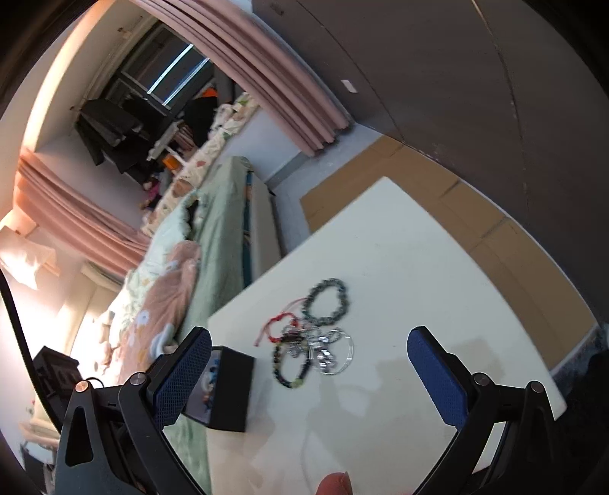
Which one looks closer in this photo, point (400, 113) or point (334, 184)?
point (400, 113)

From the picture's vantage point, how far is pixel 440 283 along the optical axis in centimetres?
19.8

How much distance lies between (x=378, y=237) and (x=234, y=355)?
242mm

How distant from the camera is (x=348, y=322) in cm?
25.0

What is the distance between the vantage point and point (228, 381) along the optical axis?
26.4 centimetres

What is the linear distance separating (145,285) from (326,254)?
3.237 ft

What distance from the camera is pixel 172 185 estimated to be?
1588 mm

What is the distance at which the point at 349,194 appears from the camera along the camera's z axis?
112.8 cm

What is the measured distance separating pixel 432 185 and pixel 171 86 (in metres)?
2.68

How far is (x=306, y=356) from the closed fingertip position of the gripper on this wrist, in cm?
15.3

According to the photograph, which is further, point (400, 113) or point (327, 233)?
point (400, 113)

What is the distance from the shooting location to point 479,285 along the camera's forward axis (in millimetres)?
168

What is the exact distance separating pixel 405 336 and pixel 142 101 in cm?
302.2

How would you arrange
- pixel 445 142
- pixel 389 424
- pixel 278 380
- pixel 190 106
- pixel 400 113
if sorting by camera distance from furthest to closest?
pixel 190 106 → pixel 400 113 → pixel 445 142 → pixel 278 380 → pixel 389 424

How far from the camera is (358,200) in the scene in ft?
1.11

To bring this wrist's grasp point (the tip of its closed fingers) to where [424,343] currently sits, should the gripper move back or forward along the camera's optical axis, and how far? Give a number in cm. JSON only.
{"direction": "back", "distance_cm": 4.0}

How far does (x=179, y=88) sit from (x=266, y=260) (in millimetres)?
2372

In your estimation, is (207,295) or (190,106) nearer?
(207,295)

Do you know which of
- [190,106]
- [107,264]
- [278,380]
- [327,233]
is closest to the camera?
[278,380]

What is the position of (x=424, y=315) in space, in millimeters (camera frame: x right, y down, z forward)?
(108, 49, 194)

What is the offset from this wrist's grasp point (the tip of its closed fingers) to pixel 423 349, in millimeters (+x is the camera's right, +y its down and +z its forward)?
(49, 2, -41)

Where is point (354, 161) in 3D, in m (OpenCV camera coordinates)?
(0.266, -0.587, 1.259)

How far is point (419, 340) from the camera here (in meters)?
0.09

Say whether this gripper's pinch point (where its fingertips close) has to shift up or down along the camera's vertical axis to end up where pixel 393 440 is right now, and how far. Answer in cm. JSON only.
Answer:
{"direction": "down", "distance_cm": 11.6}

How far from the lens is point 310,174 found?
1.52 metres

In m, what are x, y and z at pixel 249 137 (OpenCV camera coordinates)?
(-0.427, -0.900, 1.488)

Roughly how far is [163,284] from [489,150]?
1050mm
